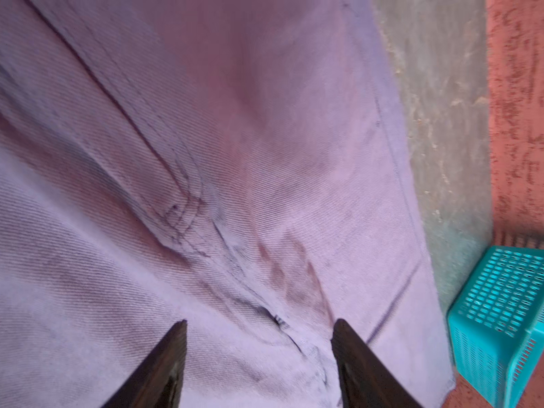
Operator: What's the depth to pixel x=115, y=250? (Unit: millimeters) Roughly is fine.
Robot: approx. 124mm
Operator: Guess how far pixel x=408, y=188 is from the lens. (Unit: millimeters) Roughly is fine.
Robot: approx. 284mm
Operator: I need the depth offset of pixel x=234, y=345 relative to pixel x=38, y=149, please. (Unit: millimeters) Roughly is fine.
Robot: approx. 86mm
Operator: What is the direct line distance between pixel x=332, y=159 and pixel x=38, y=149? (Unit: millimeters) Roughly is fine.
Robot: approx. 187mm
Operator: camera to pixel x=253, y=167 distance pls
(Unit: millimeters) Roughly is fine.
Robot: approx. 161mm
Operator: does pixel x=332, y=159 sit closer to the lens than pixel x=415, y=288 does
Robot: yes
